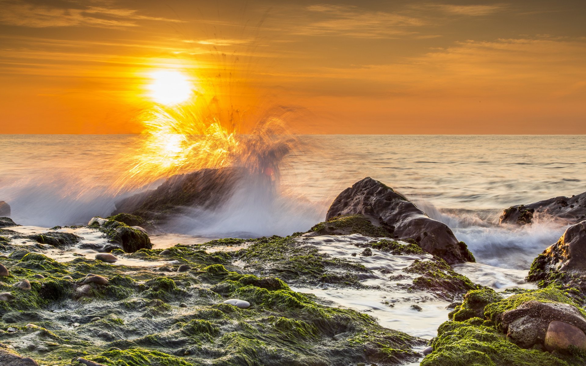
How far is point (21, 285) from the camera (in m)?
3.459
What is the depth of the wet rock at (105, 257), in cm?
513.7
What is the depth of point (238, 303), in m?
3.785
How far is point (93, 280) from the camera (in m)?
3.758
